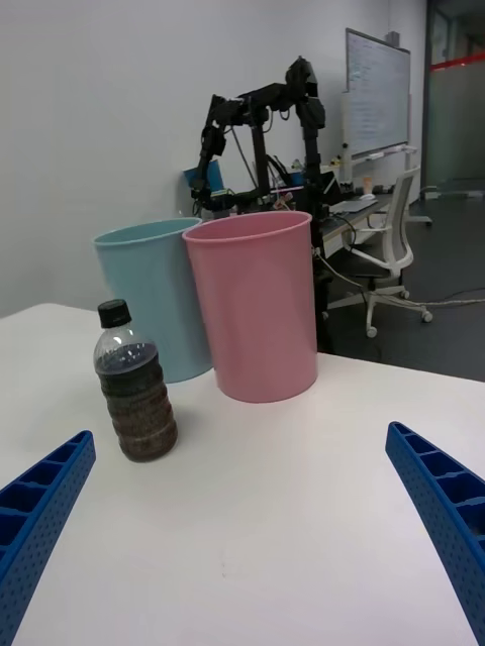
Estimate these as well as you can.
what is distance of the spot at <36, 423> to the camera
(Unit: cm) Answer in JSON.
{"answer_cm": 55.2}
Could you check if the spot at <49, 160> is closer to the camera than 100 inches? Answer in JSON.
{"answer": true}
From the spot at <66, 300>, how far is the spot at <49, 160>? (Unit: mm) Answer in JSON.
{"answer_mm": 570}
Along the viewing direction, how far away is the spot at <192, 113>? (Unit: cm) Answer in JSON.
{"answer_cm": 214.2}
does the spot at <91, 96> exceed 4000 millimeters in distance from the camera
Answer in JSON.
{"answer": false}
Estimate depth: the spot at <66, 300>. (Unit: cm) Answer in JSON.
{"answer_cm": 172.2}
